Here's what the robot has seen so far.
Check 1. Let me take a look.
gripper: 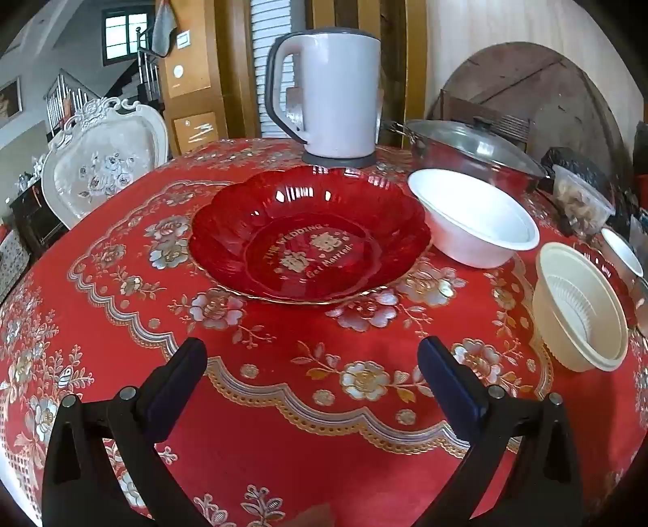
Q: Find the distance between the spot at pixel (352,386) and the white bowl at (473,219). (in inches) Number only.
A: 9.7
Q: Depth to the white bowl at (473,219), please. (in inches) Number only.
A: 10.1
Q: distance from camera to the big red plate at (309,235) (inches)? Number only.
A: 9.9
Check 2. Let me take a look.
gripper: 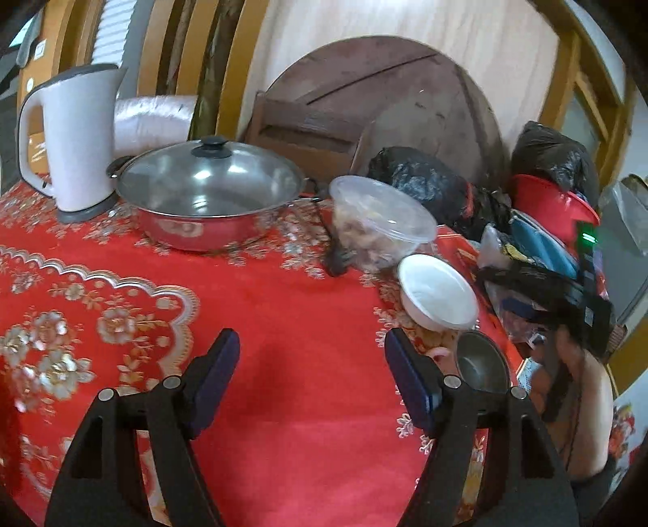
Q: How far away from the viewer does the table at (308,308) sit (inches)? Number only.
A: 11.3
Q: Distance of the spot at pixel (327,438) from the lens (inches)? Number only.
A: 7.1
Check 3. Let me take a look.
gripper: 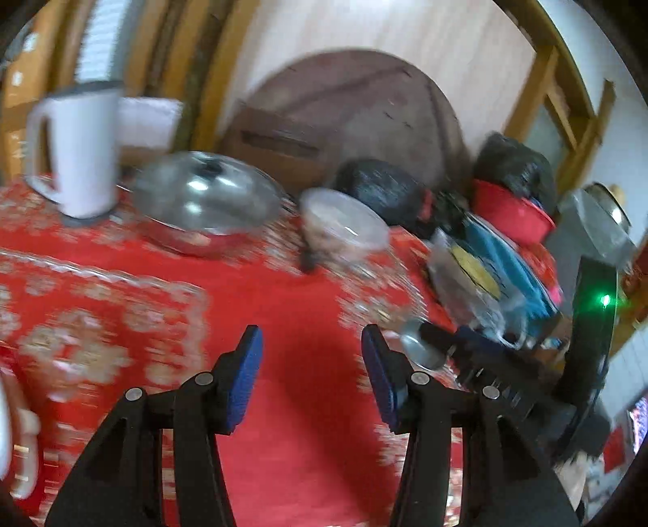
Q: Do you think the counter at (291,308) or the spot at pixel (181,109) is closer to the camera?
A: counter at (291,308)
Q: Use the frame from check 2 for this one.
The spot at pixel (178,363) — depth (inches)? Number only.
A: 7.6
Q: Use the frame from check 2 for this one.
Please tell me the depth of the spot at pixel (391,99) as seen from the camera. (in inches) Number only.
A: 30.7
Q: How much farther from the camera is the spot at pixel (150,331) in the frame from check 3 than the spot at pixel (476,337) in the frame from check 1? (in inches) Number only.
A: 3.7
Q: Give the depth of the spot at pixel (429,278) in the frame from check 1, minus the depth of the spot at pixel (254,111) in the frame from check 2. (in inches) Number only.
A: -17.9
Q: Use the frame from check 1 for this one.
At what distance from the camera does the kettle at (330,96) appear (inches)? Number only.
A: 12.9
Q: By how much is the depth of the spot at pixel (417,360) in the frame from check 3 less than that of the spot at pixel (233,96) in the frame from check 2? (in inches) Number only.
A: 12.6
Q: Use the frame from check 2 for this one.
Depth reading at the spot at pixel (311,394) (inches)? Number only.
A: 8.3
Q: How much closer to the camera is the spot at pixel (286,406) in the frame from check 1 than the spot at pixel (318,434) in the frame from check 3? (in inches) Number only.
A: 4.2
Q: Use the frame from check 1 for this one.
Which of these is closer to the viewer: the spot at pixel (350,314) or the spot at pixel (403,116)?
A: spot at pixel (350,314)
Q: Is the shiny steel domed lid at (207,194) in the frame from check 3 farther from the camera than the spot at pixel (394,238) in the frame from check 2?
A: yes
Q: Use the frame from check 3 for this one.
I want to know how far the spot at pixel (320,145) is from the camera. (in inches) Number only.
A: 34.1
